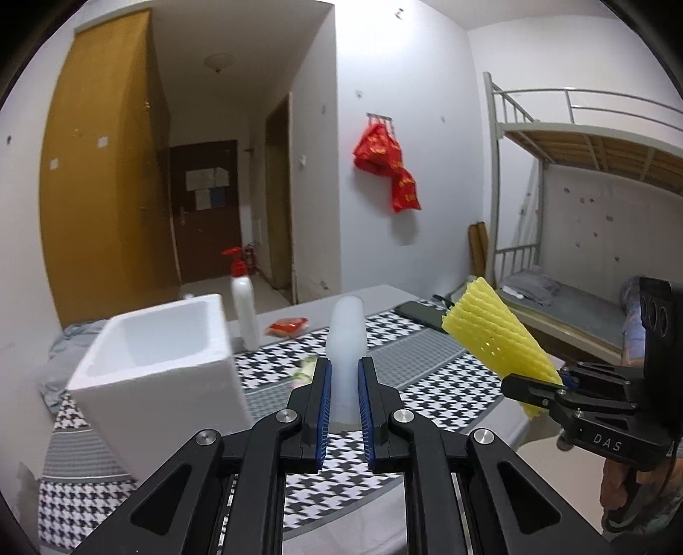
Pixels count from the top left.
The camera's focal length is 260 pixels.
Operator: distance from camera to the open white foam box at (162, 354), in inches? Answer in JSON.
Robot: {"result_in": 11.8}
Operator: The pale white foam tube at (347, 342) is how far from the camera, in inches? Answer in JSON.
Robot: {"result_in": 5.5}
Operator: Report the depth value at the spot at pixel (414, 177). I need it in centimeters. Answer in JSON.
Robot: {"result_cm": 170.1}
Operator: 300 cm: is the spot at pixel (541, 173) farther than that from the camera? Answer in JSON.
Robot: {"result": false}
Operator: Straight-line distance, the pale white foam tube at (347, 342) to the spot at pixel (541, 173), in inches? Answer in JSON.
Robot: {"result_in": 96.1}
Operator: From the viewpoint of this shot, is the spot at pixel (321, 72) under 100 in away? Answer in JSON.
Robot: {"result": true}
